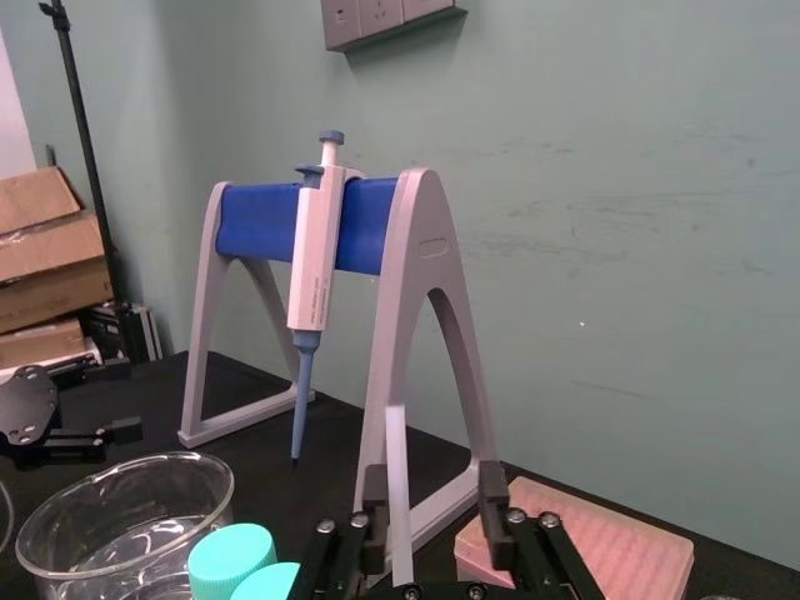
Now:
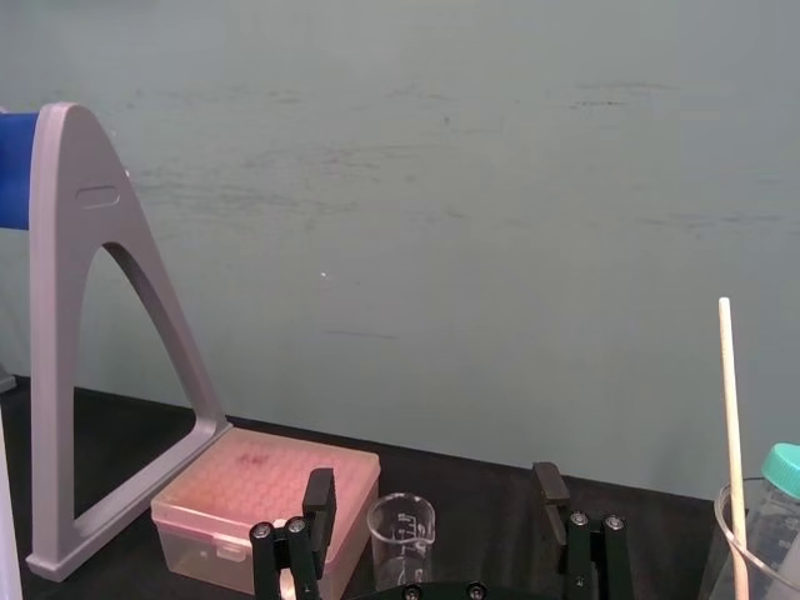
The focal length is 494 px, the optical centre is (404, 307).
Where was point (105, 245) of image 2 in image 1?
[430, 291]
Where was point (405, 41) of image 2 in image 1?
[704, 82]
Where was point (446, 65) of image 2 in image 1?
[757, 102]
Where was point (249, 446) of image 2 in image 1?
[538, 499]
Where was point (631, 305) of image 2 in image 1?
out of view
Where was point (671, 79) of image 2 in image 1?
out of view
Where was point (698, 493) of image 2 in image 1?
out of view
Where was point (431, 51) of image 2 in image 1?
[738, 89]
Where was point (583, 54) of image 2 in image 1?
out of view
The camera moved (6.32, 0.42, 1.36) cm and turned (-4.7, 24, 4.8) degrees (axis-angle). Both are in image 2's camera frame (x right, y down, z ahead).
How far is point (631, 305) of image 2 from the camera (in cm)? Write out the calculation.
Match in image 1: out of view, so can't triangulate
Depth ≈ 59.8 cm
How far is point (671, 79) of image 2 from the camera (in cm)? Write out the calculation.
Match in image 1: out of view, so can't triangulate
Depth ≈ 51.1 cm
